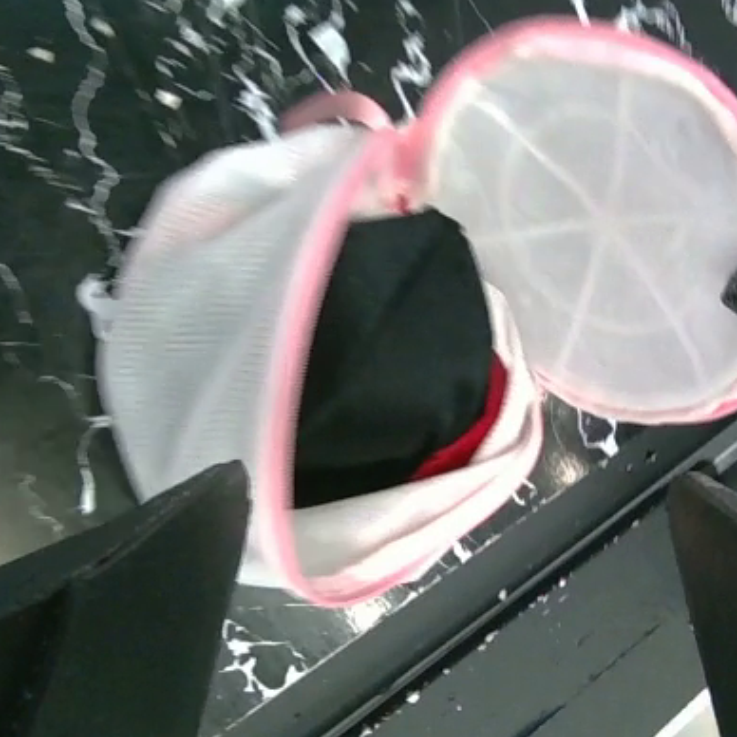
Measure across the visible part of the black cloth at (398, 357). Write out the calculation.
Actual span ≈ 10.2 cm
Edges: (382, 486), (418, 213)
Span in pixels = √((418 - 382)² + (486 - 213)²) = 275 px
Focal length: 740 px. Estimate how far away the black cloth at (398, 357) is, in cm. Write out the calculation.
Distance = focal length × actual span / span in pixels = 740 × 10.2 / 275 = 27.4 cm
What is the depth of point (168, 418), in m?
0.25
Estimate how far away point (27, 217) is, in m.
0.30
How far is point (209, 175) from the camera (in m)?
0.25
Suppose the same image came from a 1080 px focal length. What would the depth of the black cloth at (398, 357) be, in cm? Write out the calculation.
Distance = focal length × actual span / span in pixels = 1080 × 10.2 / 275 = 40.1 cm
